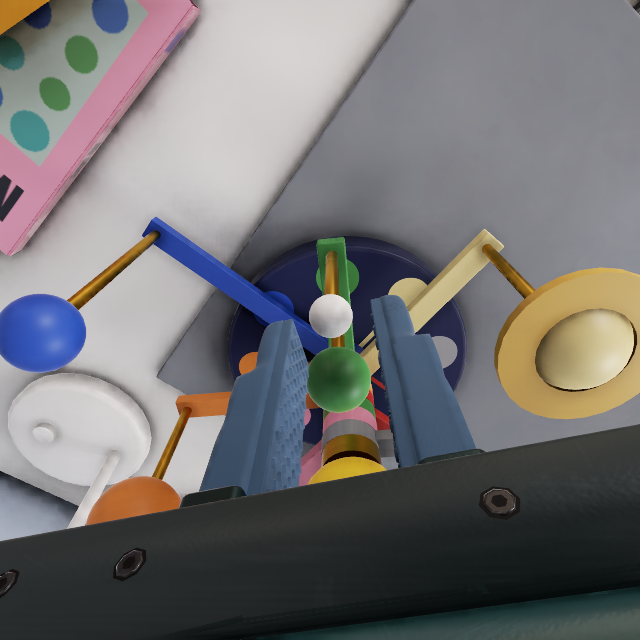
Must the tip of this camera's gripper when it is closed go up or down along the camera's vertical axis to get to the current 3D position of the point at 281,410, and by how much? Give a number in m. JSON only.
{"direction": "down", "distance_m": 0.017}

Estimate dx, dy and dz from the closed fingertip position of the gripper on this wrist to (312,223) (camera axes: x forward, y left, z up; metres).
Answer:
(0.152, 0.011, 0.070)

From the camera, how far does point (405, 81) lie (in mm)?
263

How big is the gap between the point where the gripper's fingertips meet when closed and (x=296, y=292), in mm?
155

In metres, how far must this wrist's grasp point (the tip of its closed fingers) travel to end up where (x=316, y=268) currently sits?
0.149

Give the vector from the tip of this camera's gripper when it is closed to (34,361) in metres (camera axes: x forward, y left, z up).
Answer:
(0.006, 0.108, -0.010)

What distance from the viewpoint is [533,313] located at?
0.490 feet

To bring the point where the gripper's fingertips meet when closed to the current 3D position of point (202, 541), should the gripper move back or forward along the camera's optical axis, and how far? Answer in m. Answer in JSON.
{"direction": "back", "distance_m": 0.090}

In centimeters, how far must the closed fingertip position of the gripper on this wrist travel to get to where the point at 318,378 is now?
2.3

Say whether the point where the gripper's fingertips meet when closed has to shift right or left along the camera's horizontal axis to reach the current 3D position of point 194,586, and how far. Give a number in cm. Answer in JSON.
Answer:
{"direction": "left", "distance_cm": 2.2}

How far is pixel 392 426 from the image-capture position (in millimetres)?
93

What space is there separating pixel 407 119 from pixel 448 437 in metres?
0.240

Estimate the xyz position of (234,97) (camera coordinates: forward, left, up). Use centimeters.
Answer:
(27.7, 5.3, 13.8)

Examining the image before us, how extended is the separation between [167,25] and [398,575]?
0.292m

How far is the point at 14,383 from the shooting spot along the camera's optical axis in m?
0.385

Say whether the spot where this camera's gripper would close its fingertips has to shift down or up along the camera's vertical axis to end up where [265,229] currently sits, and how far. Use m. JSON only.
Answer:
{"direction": "up", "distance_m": 0.067}

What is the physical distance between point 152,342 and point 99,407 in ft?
0.236

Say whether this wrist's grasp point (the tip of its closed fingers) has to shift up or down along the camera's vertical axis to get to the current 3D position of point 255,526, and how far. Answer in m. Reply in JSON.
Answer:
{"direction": "down", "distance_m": 0.024}

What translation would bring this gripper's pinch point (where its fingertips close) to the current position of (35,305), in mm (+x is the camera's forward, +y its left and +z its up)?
(7, 108, 10)

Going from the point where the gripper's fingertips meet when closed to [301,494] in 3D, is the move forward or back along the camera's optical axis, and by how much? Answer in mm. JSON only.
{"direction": "back", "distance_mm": 88}
